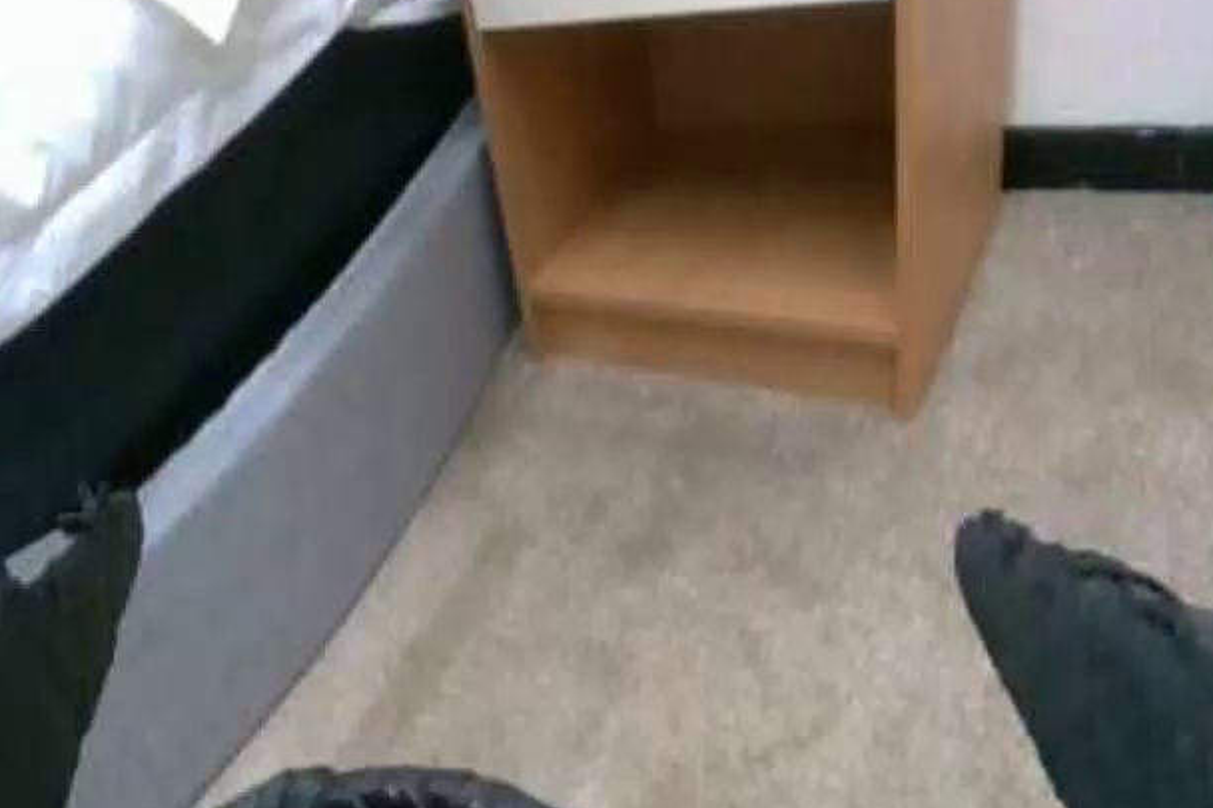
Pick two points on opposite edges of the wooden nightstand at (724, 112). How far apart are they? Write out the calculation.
Actual size: about 48.3 cm
Endpoints: (485, 112), (1004, 112)
Apparent size = 1004 - 485 = 519 px
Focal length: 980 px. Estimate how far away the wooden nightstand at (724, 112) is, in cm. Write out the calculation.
Distance = focal length * actual size / apparent size = 980 * 48.3 / 519 = 91.2 cm
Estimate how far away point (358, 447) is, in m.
0.852
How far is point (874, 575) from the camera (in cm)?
73.9
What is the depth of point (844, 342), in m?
0.837
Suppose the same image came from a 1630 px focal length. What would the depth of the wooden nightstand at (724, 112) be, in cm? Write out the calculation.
Distance = focal length * actual size / apparent size = 1630 * 48.3 / 519 = 151.7 cm
